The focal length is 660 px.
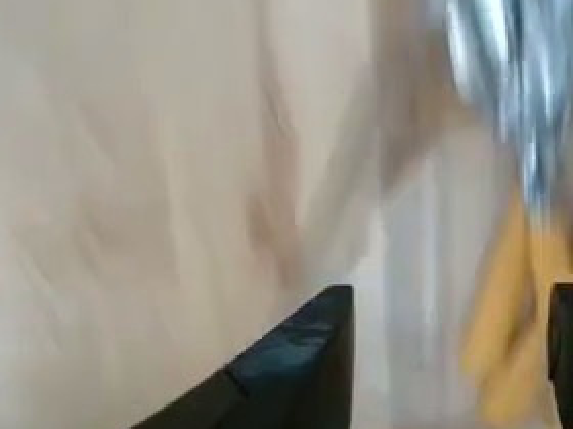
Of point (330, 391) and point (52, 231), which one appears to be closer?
point (330, 391)

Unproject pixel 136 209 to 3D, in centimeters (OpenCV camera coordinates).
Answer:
(-6.5, -0.2, 30.5)

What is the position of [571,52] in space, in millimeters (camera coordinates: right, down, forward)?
(107, -61, 236)

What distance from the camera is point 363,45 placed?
25.9 cm

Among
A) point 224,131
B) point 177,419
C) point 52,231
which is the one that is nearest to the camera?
point 177,419

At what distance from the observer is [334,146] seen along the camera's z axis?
274mm

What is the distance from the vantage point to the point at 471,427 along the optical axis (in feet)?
0.983

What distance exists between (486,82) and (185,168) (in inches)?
5.17

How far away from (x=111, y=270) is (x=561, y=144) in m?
0.206

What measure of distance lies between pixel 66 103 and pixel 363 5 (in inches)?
5.26

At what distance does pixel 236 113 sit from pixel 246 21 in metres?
0.037

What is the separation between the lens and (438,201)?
270 mm

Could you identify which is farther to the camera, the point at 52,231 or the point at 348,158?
the point at 52,231

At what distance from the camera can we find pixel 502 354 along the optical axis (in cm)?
27.8

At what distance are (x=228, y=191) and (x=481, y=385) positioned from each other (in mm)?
141

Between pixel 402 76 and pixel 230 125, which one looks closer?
pixel 402 76

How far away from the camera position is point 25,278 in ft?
1.081

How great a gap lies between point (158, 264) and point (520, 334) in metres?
0.163

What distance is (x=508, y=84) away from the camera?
0.248m

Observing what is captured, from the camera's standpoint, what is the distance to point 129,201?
0.998ft

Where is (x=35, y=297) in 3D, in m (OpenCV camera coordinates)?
(-0.116, 0.039, 0.332)

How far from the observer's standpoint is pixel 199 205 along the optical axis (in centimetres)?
29.7

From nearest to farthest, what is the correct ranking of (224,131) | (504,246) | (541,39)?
(541,39)
(504,246)
(224,131)
